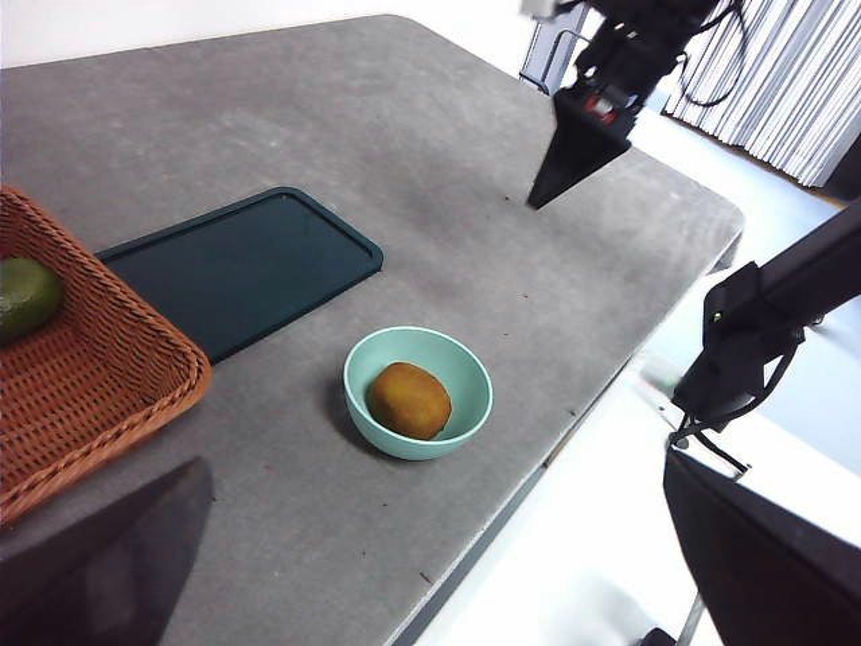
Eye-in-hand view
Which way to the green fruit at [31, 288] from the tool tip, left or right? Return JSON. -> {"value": "left"}
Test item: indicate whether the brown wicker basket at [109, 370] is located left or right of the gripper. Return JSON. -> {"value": "left"}
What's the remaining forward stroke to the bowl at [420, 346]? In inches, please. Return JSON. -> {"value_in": 15.2}
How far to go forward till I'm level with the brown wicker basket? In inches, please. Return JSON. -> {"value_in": 12.7}
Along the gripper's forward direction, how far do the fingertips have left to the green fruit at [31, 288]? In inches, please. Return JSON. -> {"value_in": 12.8}
